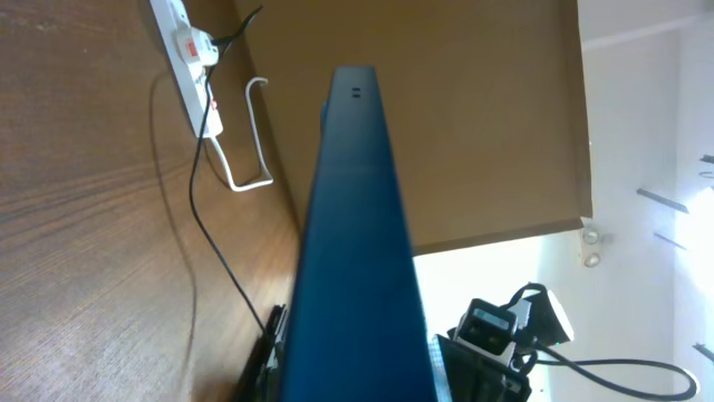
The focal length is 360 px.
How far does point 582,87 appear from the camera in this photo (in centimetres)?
91.0

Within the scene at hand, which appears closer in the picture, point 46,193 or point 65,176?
point 46,193

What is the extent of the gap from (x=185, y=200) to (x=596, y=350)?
3757mm

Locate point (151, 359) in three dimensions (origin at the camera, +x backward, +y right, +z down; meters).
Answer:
(-0.361, -0.208, 0.158)

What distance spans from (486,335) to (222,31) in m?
0.765

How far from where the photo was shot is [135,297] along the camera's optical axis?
35.9 cm

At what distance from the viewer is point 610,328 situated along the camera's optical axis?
3.087 meters

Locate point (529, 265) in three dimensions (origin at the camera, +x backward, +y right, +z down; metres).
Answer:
(-2.979, 1.418, 0.524)

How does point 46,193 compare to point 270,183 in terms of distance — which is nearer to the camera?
point 46,193

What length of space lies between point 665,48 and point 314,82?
9.314 ft

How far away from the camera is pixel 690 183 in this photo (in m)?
2.721

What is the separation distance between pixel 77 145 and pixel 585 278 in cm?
349.5

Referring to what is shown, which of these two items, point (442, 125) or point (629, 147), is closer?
point (442, 125)

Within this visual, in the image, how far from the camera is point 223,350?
0.496 metres

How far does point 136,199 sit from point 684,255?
3.798 m

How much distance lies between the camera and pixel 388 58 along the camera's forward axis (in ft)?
3.008

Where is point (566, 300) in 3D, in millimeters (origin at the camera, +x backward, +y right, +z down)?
(-3043, 1765, 840)

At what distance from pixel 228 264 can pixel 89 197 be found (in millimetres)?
258

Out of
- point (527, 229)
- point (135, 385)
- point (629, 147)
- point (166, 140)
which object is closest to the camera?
point (135, 385)

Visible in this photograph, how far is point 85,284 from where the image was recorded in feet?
1.002

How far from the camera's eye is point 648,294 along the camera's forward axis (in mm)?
2989

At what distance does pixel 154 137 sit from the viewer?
17.53 inches

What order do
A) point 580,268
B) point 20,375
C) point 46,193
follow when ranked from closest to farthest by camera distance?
1. point 20,375
2. point 46,193
3. point 580,268
